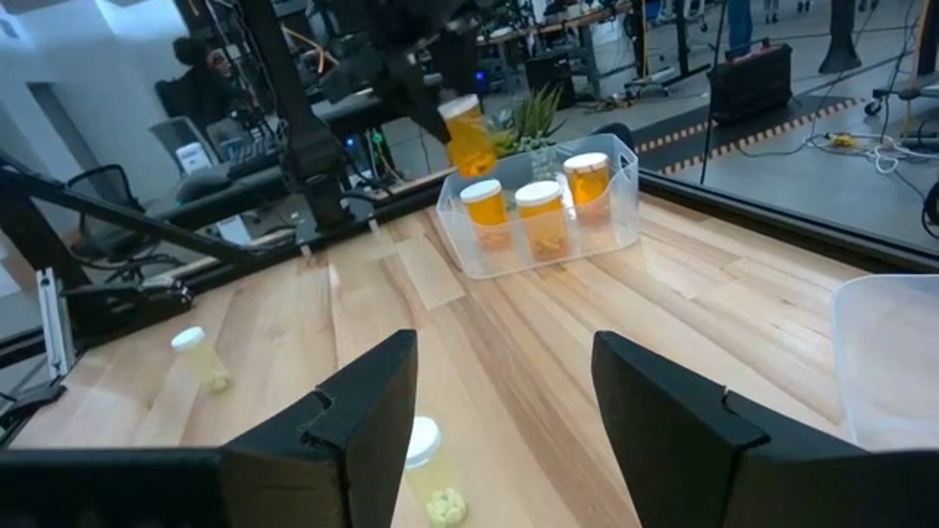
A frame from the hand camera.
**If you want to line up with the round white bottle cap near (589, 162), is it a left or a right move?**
right

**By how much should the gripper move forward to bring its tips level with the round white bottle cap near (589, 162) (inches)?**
16.3 in

